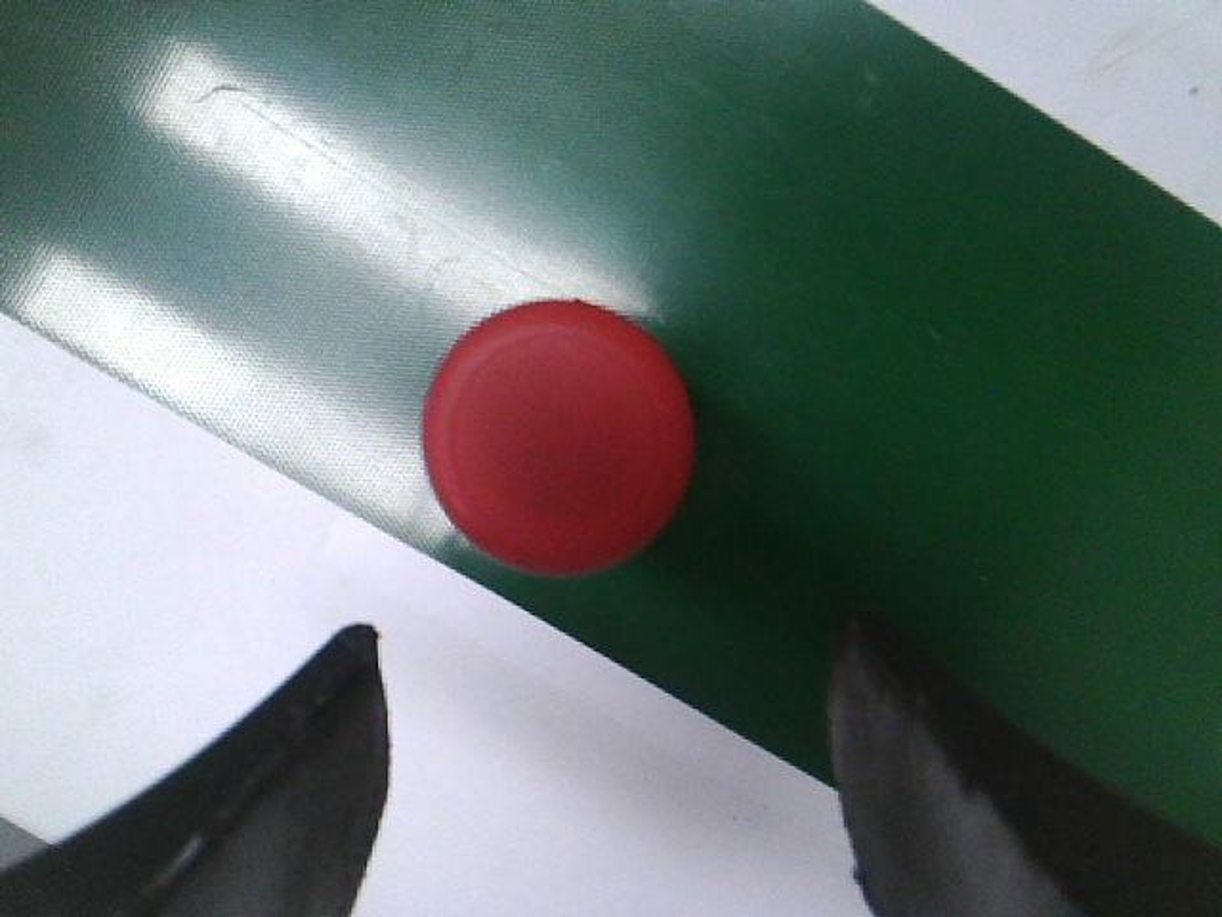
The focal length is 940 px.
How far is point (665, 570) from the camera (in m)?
0.205
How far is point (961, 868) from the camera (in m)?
0.080
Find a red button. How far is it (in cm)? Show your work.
Location: (558, 409)
Edge pixels: (559, 302), (559, 574)
Apparent span = 574 - 302 = 272 px
Real span ≈ 3.8 cm
Depth = focal length * real span / apparent span = 940 * 3.8 / 272 = 13.1 cm
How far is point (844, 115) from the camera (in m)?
0.196
